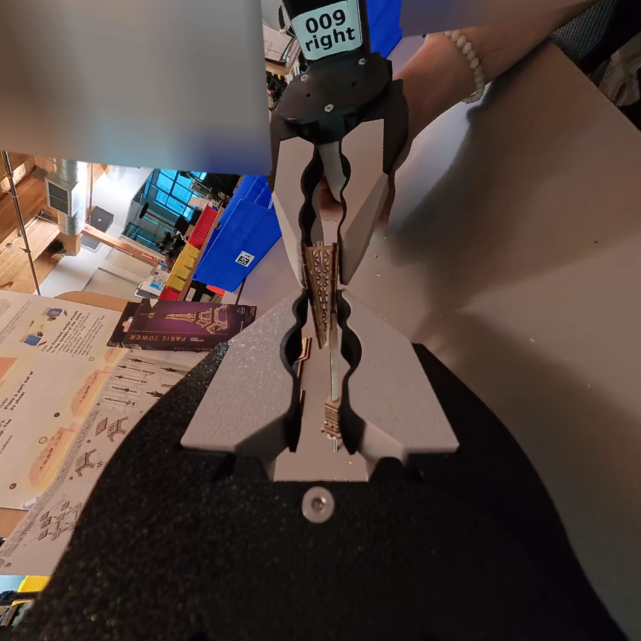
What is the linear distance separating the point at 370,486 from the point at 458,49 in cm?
30.2

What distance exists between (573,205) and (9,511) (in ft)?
2.003

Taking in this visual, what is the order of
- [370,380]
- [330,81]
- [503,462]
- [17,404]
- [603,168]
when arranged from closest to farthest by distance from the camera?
[503,462] → [370,380] → [603,168] → [330,81] → [17,404]

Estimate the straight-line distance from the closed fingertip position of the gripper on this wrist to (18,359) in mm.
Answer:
528

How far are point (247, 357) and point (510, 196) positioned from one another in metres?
0.188

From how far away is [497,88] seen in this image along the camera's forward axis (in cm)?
21.9

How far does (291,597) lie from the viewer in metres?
0.040

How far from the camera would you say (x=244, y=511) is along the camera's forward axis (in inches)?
1.93

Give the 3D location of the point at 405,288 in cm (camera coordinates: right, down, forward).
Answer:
(6.6, -2.5, 21.0)

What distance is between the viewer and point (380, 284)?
0.237 meters

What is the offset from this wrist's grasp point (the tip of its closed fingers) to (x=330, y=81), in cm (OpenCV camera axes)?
(0.6, -14.2, 2.3)

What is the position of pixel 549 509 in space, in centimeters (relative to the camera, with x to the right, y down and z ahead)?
(4.5, 3.7, 5.3)

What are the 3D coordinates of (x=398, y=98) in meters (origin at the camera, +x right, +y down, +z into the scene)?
(0.047, -0.133, 0.161)

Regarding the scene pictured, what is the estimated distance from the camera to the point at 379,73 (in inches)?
6.53

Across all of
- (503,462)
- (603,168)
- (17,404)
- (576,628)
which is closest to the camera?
(576,628)

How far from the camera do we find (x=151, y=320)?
0.443 m

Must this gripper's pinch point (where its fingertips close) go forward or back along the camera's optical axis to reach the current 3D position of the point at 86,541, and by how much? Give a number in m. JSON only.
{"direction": "back", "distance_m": 0.104}

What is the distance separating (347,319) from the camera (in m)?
0.110

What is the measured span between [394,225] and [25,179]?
708.0cm

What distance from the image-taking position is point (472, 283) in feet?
0.545

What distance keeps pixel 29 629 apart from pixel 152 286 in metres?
2.423

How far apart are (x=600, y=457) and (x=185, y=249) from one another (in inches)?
88.94

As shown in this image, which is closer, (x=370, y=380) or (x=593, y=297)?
(x=370, y=380)

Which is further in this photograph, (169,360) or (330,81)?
(169,360)

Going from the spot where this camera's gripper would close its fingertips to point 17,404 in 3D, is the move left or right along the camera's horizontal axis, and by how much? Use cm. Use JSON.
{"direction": "left", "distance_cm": 42.6}

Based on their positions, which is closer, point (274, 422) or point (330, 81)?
point (274, 422)

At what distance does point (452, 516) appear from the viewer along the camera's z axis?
0.049 metres
